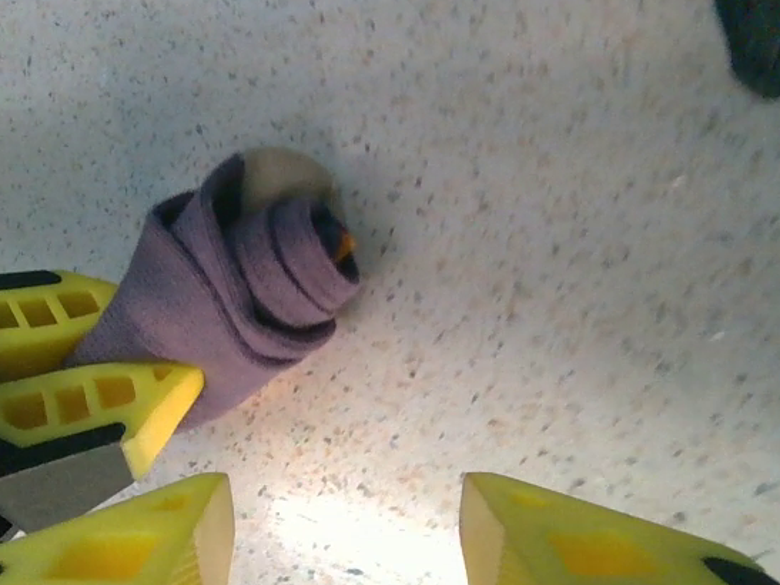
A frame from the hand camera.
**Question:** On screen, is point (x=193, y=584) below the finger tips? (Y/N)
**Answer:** Y.

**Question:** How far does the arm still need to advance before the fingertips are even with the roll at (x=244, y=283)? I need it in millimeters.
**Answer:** About 72 mm.

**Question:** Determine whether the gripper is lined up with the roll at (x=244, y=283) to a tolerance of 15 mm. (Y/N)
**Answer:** N.

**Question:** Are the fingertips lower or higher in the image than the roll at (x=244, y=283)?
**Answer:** Lower.

